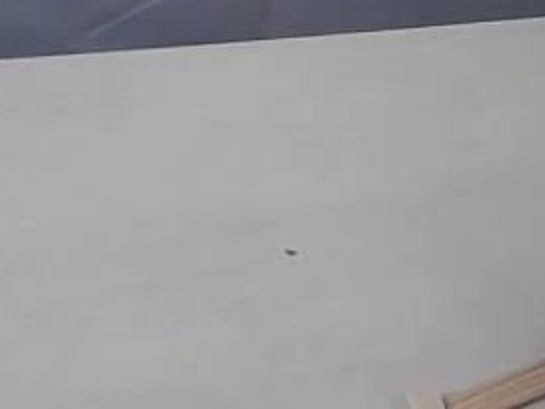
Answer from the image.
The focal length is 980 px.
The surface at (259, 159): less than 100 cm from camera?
yes
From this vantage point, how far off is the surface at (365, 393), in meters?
around 0.517 m
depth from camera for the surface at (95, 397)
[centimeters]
around 49.2 cm
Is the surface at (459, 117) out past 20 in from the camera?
yes
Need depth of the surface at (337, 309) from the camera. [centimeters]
around 55.5 cm
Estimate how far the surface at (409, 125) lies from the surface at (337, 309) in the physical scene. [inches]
around 7.1 in
